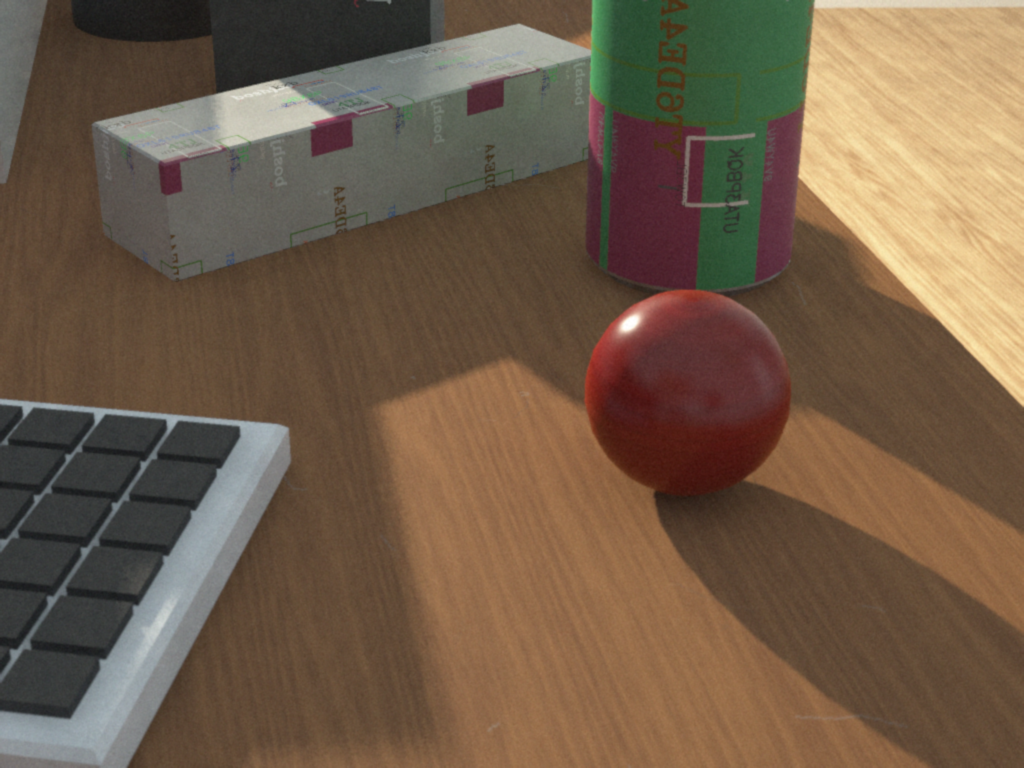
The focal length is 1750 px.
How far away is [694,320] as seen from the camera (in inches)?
16.29

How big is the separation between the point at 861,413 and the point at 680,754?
6.06 inches

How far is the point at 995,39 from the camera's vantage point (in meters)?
3.464

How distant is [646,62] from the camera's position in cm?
50.5

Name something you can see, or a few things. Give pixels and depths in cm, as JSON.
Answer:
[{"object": "ball", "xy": [688, 392], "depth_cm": 40.7}]

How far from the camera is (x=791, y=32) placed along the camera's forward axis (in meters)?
0.505

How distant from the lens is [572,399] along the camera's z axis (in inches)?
18.97

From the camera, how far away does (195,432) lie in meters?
0.430

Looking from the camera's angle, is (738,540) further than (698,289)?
No

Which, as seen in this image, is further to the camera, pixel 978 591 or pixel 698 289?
pixel 698 289

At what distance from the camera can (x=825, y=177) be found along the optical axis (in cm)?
280.5

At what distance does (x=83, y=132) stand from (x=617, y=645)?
14.53 inches

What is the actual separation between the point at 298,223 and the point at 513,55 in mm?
110

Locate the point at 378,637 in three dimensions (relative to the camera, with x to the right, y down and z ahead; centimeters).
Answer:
(-2.9, 5.6, 38.5)

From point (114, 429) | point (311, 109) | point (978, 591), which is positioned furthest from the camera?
point (311, 109)

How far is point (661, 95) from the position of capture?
50.7cm

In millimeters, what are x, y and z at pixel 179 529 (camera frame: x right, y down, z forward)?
(-75, 33, 394)

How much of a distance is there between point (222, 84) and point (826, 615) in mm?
349
